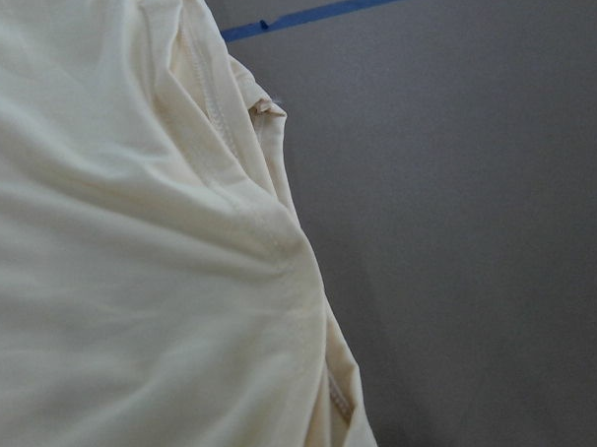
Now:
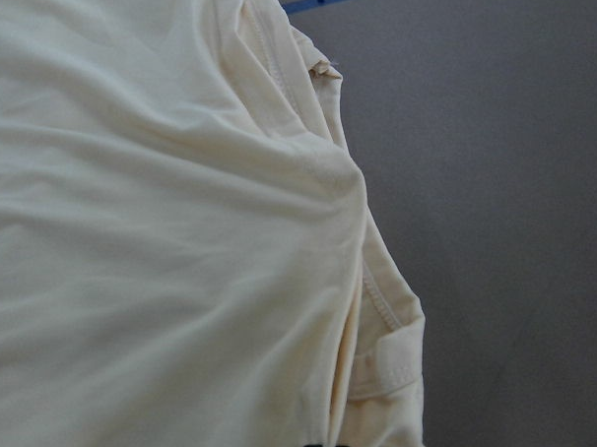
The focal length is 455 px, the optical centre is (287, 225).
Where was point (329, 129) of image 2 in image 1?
[271, 176]
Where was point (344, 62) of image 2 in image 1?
[288, 97]
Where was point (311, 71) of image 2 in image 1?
[252, 109]
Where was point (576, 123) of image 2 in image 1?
[527, 167]
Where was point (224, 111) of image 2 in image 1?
[155, 158]
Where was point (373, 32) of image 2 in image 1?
[319, 64]
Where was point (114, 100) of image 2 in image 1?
[34, 143]
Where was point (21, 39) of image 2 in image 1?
out of view
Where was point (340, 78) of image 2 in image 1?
[284, 115]
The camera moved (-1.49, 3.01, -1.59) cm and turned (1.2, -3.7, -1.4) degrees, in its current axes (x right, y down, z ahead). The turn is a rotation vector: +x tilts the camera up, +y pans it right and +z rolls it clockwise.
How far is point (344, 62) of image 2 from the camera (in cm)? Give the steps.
Same point in image 1: (288, 97)
Lens distortion: small
With the camera's turn undone = (288, 97) rotated by (-1.2, 3.7, 1.4) degrees = (320, 107)
Parallax in y = 107 - 62 = 45 px
Pixels from centre = 107 - 225 = -118 px
Depth = (focal length × move down - pixels from centre × move ahead) / parallax = (455 × 3.01 - (-118) × (-1.59)) / 45 = (1369.55 - 187.62) / 45 = 1181.93 / 45 = 26.3 cm
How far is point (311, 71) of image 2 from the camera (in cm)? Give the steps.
Same point in image 1: (252, 109)
Lens distortion: small
With the camera's turn undone = (252, 109) rotated by (-1.2, 3.7, 1.4) degrees = (284, 119)
Parallax in y = 119 - 71 = 48 px
Pixels from centre = 119 - 225 = -106 px
Depth = (focal length × move down - pixels from centre × move ahead) / parallax = (455 × 3.01 - (-106) × (-1.59)) / 48 = (1369.55 - 168.54) / 48 = 1201.01 / 48 = 25.0 cm
